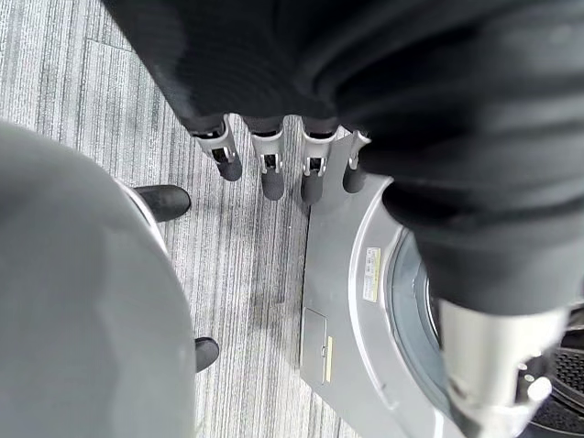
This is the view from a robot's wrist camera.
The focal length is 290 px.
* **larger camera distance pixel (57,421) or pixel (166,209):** pixel (166,209)
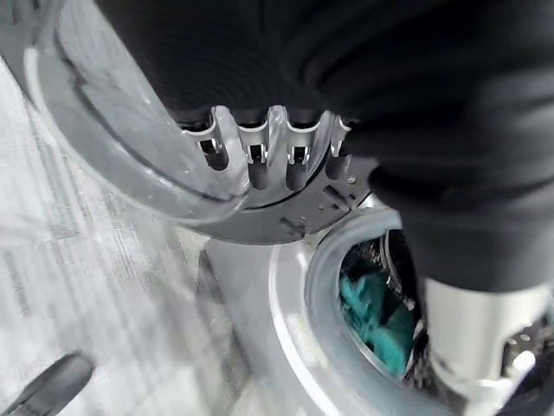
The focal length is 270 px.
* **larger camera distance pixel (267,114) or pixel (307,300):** pixel (307,300)
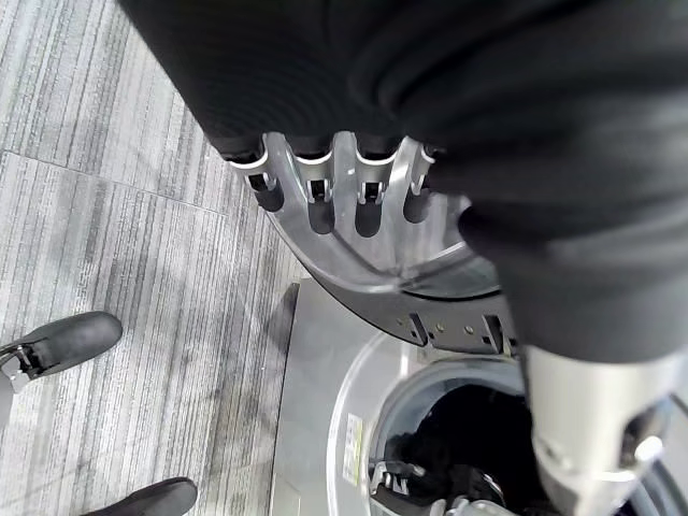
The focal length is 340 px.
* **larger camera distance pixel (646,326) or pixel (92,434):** pixel (92,434)
